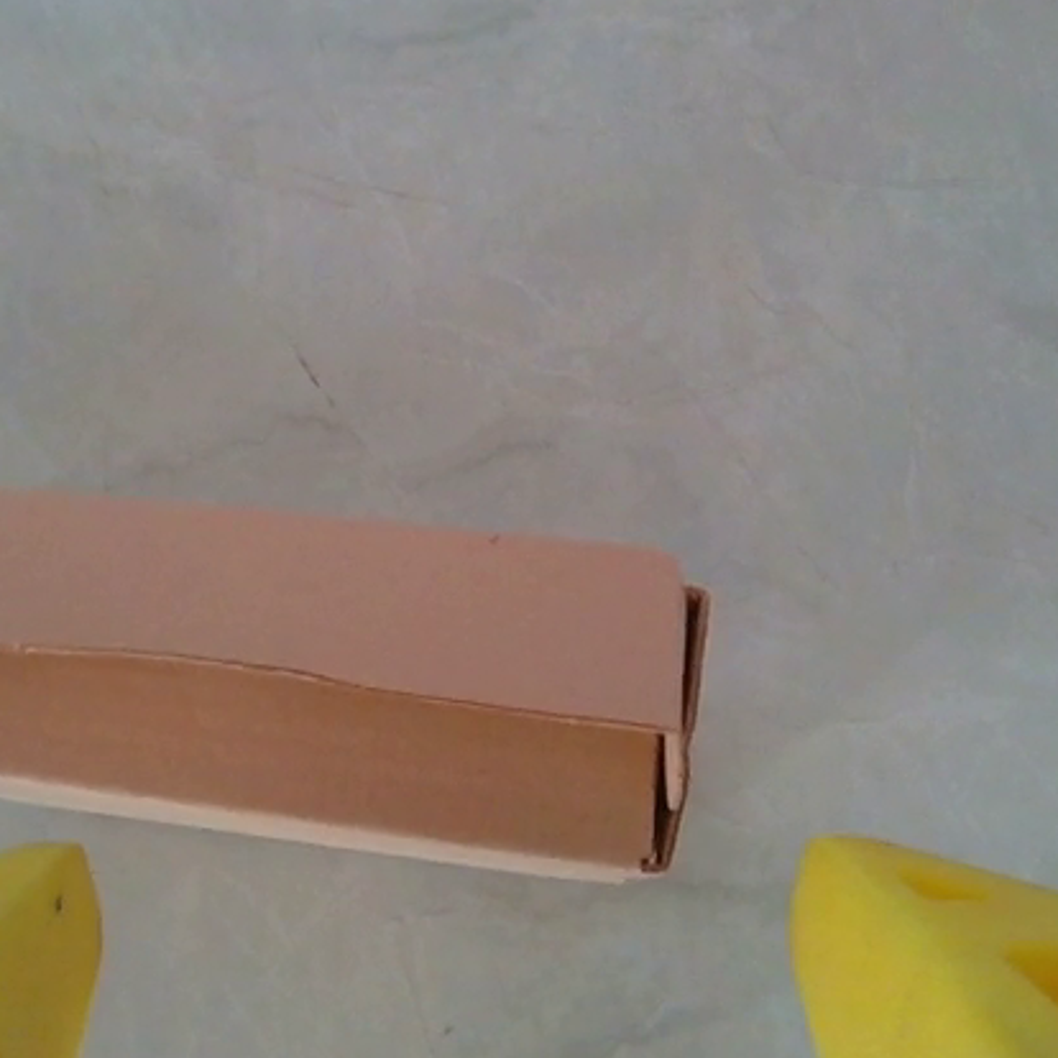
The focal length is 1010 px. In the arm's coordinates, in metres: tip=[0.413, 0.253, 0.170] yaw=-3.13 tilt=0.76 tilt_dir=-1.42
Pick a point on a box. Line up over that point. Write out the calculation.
Box: pixel (348, 683)
Spot straight below the gripper: (484, 867)
Gap right in the image ≈ -0.016 m
Gap up in the image ≈ 0.024 m
Image right, in the arm's axes = (cos(yaw), sin(yaw)) = (cos(-3.13), sin(-3.13)) = (-1.000, -0.012)
Image up, in the arm's axes = (-sin(yaw), cos(yaw)) = (0.012, -1.000)
Move = gap right × image right + gap up × image up = -0.016 × (-1.000, -0.012) + 0.024 × (0.012, -1.000) = (0.016, -0.024) m
New position = tip + move = (0.413, 0.253) + (0.016, -0.024) = (0.429, 0.229) m
Length of the move = √(0.016² + (-0.024)²) = 0.029 m
Lined up to begin with (within 0.02 m)? 0.029 ≥ 0.02, so no
